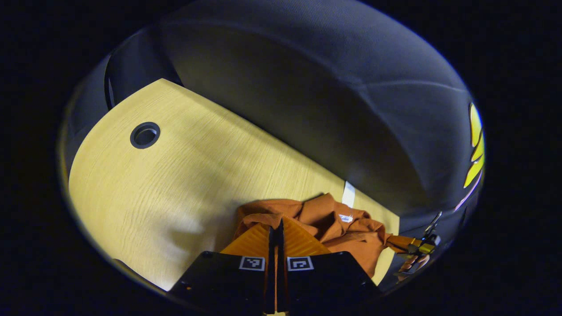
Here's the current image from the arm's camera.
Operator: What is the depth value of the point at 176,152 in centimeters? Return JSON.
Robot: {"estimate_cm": 16.7}
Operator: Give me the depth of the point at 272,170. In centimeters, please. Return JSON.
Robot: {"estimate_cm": 23.3}
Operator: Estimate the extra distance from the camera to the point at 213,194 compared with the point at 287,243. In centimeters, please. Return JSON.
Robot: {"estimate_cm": 8.0}
